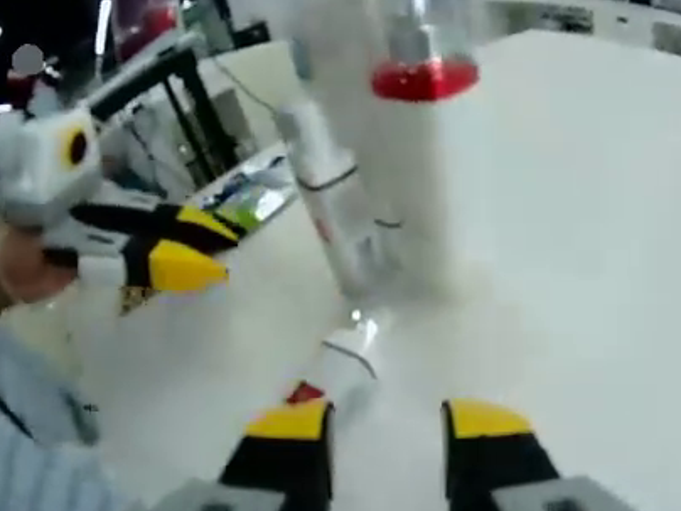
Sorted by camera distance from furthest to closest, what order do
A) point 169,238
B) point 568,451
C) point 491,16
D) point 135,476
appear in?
point 491,16 → point 169,238 → point 135,476 → point 568,451

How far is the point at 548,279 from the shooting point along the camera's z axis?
188mm

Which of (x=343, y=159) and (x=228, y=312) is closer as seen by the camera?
(x=343, y=159)

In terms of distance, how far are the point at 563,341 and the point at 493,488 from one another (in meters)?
0.131

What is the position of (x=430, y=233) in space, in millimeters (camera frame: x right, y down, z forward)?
(43, -11, 167)

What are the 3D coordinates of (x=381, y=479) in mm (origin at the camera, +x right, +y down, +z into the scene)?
(16, 104, 139)

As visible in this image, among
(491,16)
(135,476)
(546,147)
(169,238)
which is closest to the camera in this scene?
(135,476)

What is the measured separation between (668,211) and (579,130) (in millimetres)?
151

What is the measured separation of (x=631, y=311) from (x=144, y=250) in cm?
29.5

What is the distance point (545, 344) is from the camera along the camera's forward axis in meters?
0.160

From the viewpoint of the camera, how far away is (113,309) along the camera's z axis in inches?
11.90

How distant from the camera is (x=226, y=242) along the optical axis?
0.255m

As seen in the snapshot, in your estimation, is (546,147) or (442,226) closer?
(442,226)

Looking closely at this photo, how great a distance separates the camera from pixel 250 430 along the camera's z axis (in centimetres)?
8.8

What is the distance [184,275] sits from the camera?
20.5 cm

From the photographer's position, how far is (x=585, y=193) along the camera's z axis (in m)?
0.230

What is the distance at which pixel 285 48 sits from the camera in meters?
1.793

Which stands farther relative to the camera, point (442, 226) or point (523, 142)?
point (523, 142)

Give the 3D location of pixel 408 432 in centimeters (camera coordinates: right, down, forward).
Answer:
(3.1, 8.6, 15.3)

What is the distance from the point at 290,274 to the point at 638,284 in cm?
24.1

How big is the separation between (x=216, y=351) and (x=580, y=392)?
222 mm

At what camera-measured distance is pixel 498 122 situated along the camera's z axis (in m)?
0.350

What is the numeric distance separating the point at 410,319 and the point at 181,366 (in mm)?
163
